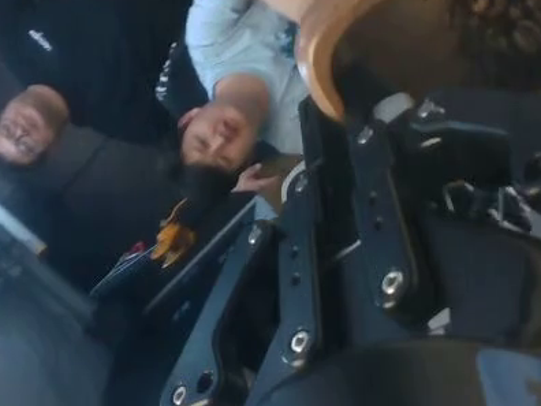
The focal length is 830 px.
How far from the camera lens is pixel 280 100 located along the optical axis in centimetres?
183.9

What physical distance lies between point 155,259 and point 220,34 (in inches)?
48.67

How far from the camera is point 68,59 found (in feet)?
6.79

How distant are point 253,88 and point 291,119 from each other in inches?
4.64

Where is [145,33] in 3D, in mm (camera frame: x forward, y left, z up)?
(2027, 304, 412)

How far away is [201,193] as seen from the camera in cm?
186.2

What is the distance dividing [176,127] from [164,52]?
0.19 meters

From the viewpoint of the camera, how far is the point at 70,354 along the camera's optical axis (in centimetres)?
368.4

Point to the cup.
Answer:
(410,4)

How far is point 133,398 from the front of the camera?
3370 mm

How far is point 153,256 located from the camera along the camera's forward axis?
284.1 cm

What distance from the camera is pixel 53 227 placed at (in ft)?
13.05

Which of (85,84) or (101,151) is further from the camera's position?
(101,151)

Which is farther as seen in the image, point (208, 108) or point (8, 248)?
point (8, 248)

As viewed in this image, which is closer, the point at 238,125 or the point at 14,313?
the point at 238,125

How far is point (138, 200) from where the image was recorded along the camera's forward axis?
397.9 cm

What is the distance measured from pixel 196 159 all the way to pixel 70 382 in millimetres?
1982

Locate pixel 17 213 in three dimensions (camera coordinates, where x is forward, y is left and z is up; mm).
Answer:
(3871, 1187, -51)
